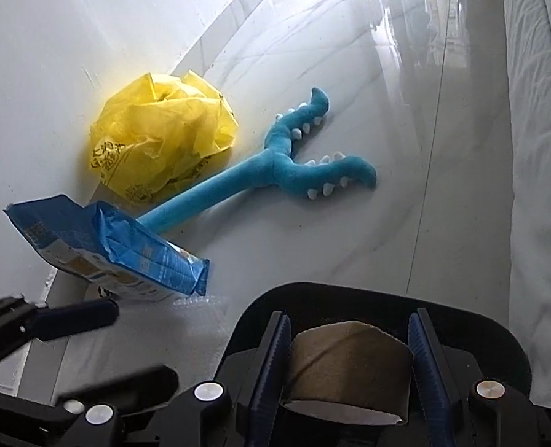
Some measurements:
1. The cardboard roll near (350, 360) and pixel (336, 180): which of them is farther from the lens? Format: JSON
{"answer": "pixel (336, 180)"}
2. Depth to pixel (61, 250), please. I need it in millimeters. Format: JSON
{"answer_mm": 523}
3. The cardboard roll near (350, 360) from pixel (35, 104), distance (millimeters)? Format: JSON
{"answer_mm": 832}
